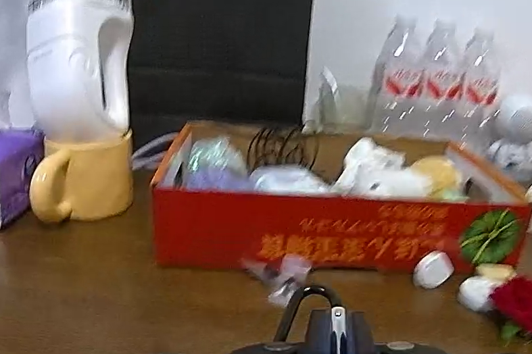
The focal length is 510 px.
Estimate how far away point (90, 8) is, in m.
0.420
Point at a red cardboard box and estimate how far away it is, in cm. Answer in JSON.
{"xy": [336, 237], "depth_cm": 40.9}
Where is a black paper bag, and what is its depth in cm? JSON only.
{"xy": [222, 24], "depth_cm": 61.5}
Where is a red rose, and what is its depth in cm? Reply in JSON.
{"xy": [526, 305], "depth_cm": 35.2}
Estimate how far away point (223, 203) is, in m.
0.382
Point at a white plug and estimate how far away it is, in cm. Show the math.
Location: (434, 271)
Opposite edges: (417, 286), (447, 256)
Apparent span = sqrt((447 - 417)^2 + (286 - 256)^2) = 42 px
Real span ≈ 3.5 cm
Distance = focal length * real span / apparent span = 510 * 3.5 / 42 = 42.5 cm
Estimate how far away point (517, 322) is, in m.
0.345
